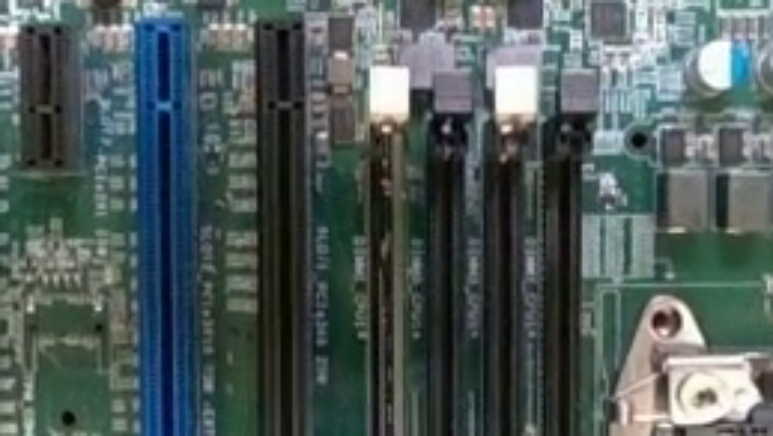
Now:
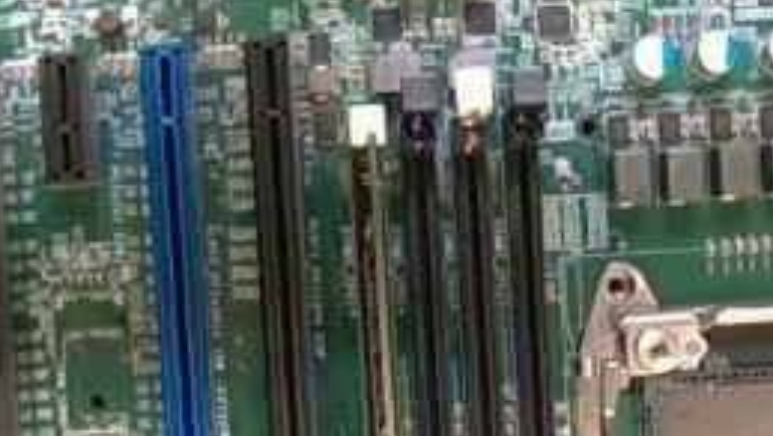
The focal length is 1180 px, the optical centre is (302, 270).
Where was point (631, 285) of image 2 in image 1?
[676, 321]
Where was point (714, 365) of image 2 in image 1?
[765, 417]
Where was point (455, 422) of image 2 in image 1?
out of view
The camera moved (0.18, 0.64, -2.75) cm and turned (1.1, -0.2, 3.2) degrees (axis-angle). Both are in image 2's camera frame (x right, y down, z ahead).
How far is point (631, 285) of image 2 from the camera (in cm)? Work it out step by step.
Same point in image 1: (676, 321)
Lens distortion: small
Without the rotation = (676, 321) rotated by (-1.1, 0.2, -3.2) degrees = (684, 323)
Parallax in x = 684 − 631 = 53 px
Pixels from centre = 684 − 302 = 382 px
Depth = (focal length × move right − pixels from centre × move ahead) ÷ parallax = (1180 × 0.18 − 382 × (-2.75)) ÷ 53 = (212.4 − (-1050.5)) ÷ 53 = 1262.9 ÷ 53 = 23.8 cm
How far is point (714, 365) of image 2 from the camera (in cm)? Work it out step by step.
Same point in image 1: (765, 417)
Lens distortion: small
Without the rotation = (765, 417) rotated by (-1.1, 0.2, -3.2) degrees = (779, 414)
Parallax in x = 779 − 714 = 65 px
Pixels from centre = 779 − 302 = 477 px
Depth = (focal length × move right − pixels from centre × move ahead) ÷ parallax = (1180 × 0.18 − 477 × (-2.75)) ÷ 65 = (212.4 − (-1311.75)) ÷ 65 = 1524.15 ÷ 65 = 23.4 cm
